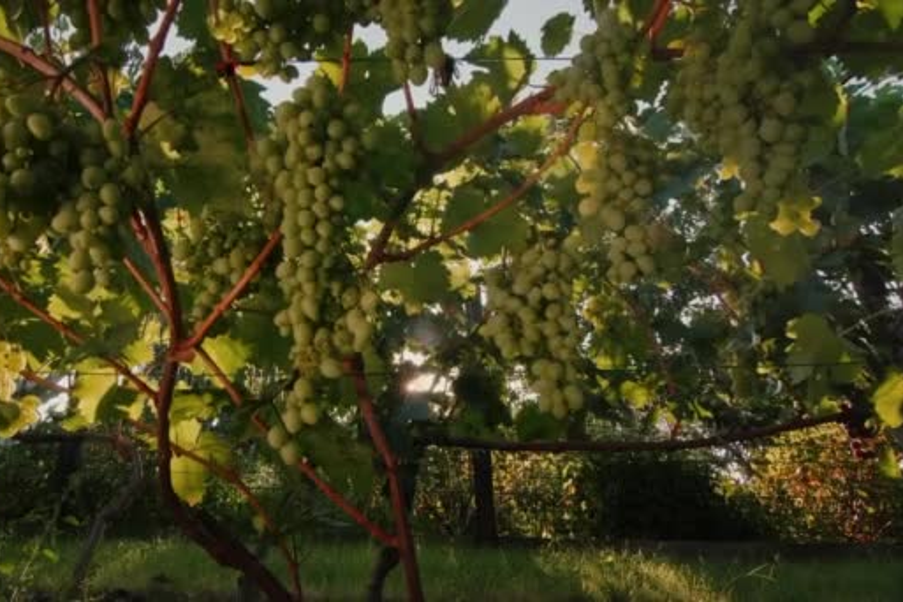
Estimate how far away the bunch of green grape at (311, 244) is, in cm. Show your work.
Edge pixels: (311, 77), (315, 377)
Real size ≈ 34.8 cm
Size in pixels = sqrt((315 - 311)^2 + (377 - 77)^2) = 300 px
Focal length ≈ 780 px
Depth = focal length * real size / size in pixels = 780 * 34.8 / 300 = 90.5 cm
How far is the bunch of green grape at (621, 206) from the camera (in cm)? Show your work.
Edge pixels: (614, 129), (617, 284)
Real size ≈ 19.4 cm
Size in pixels = sqrt((617 - 614)^2 + (284 - 129)^2) = 155 px
Depth = focal length * real size / size in pixels = 780 * 19.4 / 155 = 97.6 cm
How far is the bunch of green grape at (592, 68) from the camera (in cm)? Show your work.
Edge pixels: (630, 21), (571, 107)
Real size ≈ 12.4 cm
Size in pixels = sqrt((630 - 571)^2 + (107 - 21)^2) = 104 px
Depth = focal length * real size / size in pixels = 780 * 12.4 / 104 = 93.0 cm
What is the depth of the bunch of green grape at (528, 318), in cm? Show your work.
Edge pixels: (546, 238), (561, 418)
Real size ≈ 23.7 cm
Size in pixels = sqrt((561 - 546)^2 + (418 - 238)^2) = 181 px
Depth = focal length * real size / size in pixels = 780 * 23.7 / 181 = 102.1 cm
